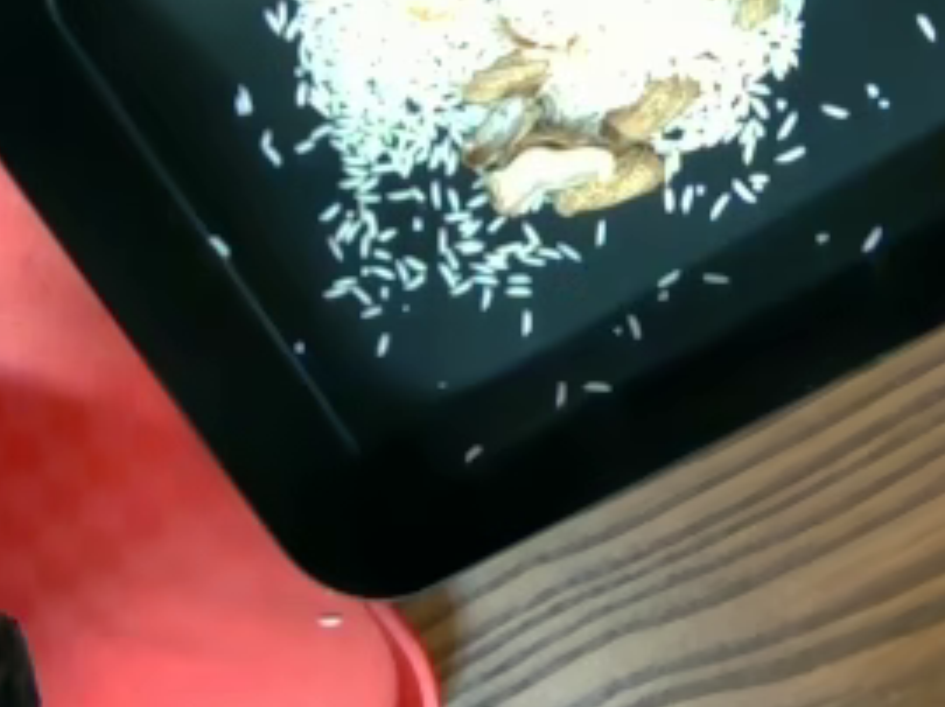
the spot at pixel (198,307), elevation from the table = 0.015 m.
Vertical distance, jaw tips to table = 0.191 m.
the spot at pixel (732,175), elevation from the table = 0.000 m.
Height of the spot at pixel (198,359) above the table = 0.027 m.
